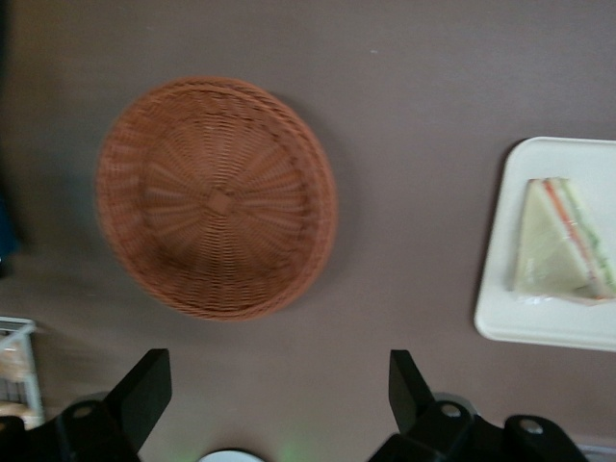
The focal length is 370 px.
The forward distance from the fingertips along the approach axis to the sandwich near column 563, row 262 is 295 millimeters.
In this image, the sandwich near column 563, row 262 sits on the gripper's right.
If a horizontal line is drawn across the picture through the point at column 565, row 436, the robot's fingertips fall above it.
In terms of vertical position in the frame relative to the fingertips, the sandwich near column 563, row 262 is further up.
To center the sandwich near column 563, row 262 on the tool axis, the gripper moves 329 millimeters to the right and 30 millimeters down.
